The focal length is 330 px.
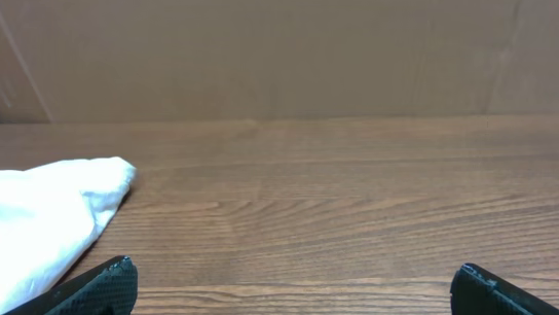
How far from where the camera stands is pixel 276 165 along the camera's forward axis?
1.552ft

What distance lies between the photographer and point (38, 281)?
0.280 meters

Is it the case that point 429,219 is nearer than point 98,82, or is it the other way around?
point 429,219

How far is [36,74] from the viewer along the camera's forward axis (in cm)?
58.3

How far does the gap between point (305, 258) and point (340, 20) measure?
0.383 meters

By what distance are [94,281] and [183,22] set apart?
1.716ft

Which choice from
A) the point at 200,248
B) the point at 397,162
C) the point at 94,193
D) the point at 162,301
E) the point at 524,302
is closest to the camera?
the point at 524,302

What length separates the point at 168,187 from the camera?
43.5 cm

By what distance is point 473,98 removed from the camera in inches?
23.22

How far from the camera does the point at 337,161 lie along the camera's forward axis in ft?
1.568

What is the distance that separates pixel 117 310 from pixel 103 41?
22.39 inches

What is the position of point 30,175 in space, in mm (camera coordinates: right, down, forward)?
(-288, 21, 399)

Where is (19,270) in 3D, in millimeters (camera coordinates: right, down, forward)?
(-210, 91, 279)

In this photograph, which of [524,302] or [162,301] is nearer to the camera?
[524,302]

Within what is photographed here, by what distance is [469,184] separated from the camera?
16.31 inches

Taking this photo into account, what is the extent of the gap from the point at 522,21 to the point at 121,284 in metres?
0.666

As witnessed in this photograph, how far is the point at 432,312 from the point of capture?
0.264 m

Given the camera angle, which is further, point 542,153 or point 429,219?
point 542,153

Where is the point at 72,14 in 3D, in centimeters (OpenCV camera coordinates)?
(-32.0, -22.1, 53.0)

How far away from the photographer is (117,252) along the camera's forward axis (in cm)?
33.9

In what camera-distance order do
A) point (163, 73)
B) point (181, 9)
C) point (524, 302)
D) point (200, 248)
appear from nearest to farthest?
point (524, 302)
point (200, 248)
point (181, 9)
point (163, 73)

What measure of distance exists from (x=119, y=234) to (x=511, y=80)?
65.8cm

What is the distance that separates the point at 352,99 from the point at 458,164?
216 millimetres
